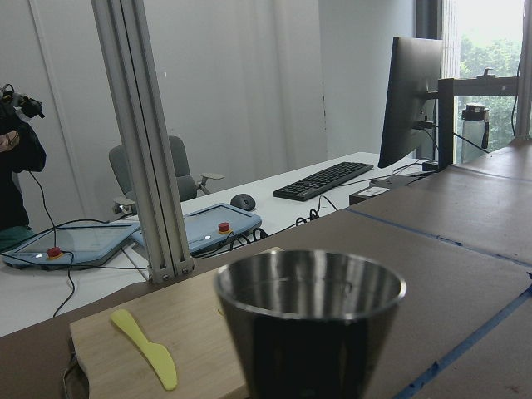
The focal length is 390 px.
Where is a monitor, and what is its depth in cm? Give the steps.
Pixel: (416, 57)
Opposite edges: (405, 155), (418, 39)
Size in the image = sqrt((418 - 405)**2 + (155 - 39)**2) = 117 px
Actual size ~ 30.9 cm
Distance = focal length * actual size / size in the image = 390 * 30.9 / 117 = 103.0 cm
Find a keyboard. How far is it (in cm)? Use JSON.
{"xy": [305, 189], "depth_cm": 130.5}
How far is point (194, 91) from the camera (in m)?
2.613
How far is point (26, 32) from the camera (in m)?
2.001
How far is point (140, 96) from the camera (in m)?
0.535
